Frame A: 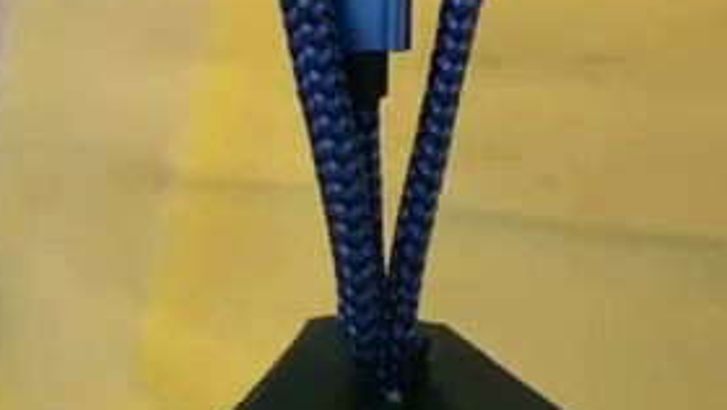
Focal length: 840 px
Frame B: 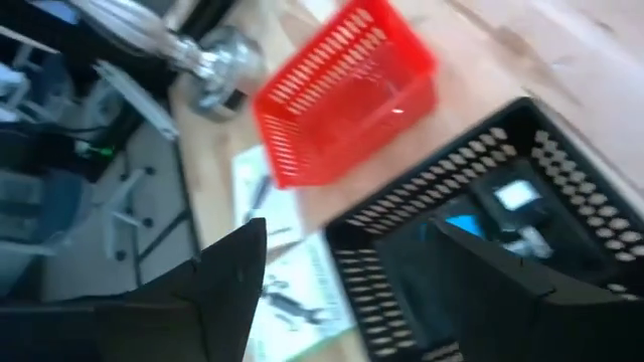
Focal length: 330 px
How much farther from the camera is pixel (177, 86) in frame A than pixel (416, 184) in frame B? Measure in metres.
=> 0.082 m
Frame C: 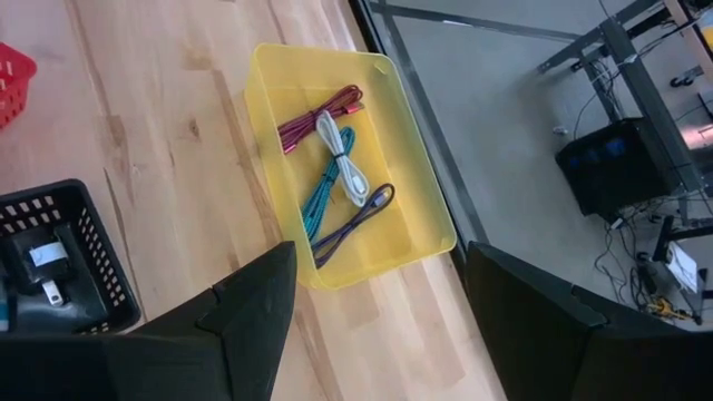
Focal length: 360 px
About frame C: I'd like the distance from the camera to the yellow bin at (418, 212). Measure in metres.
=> 0.466 m
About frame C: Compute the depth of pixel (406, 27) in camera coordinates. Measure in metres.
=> 2.120 m
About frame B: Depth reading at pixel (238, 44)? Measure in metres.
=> 0.408 m
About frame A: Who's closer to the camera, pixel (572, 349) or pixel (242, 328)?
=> Pixel (572, 349)
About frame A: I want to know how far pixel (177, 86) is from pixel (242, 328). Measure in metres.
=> 0.091 m
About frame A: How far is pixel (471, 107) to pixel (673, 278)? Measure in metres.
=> 0.068 m
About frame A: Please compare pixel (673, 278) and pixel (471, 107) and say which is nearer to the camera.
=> Pixel (673, 278)
